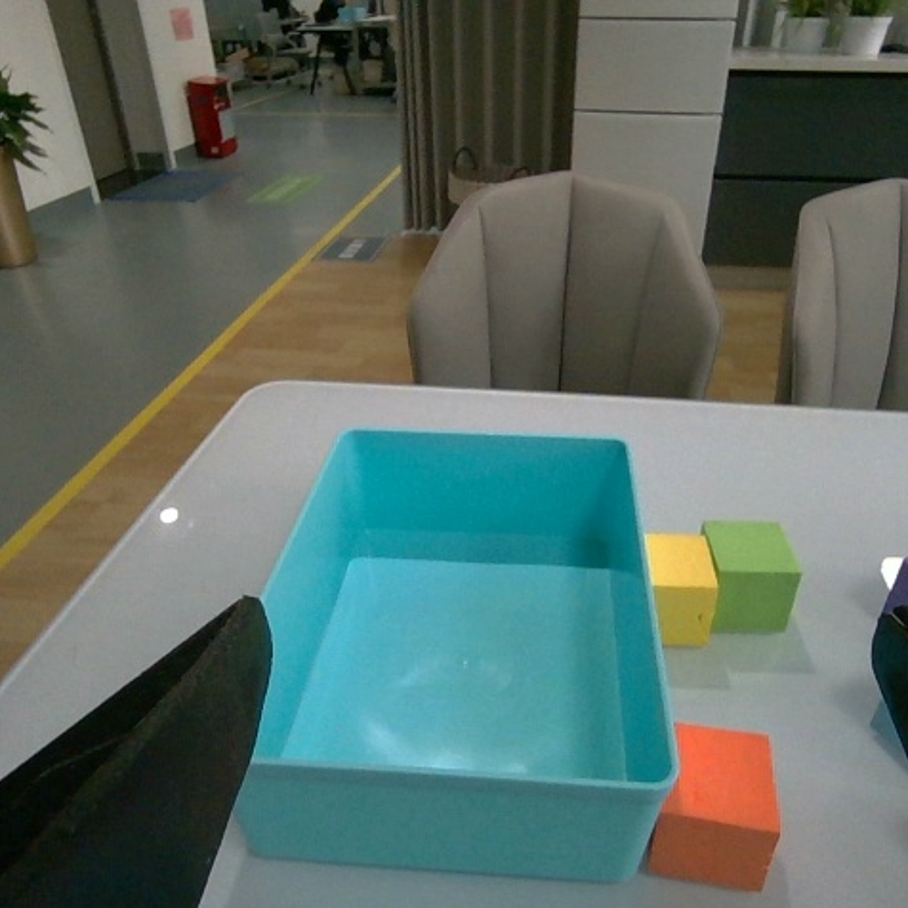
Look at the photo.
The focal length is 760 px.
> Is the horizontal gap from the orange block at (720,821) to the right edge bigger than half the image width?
No.
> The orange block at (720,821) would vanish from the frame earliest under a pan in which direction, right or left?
Left.
